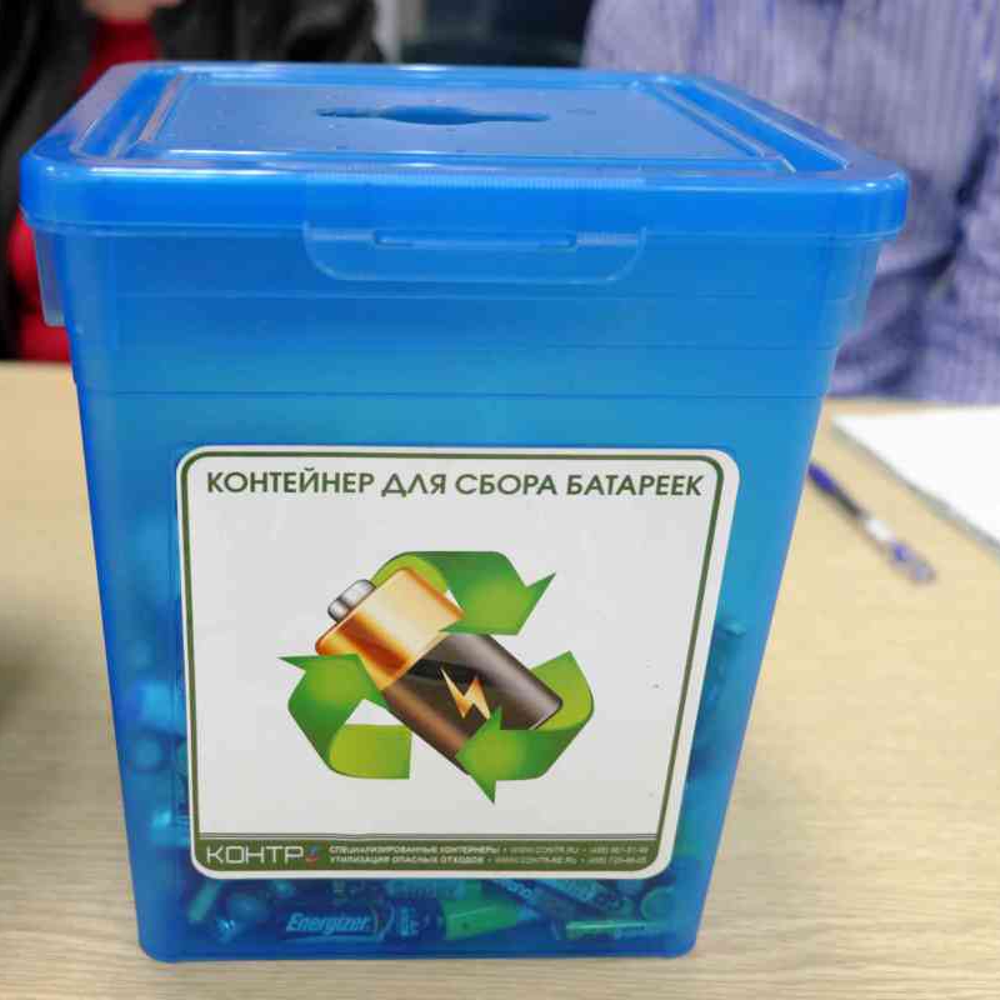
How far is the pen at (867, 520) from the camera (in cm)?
71.8
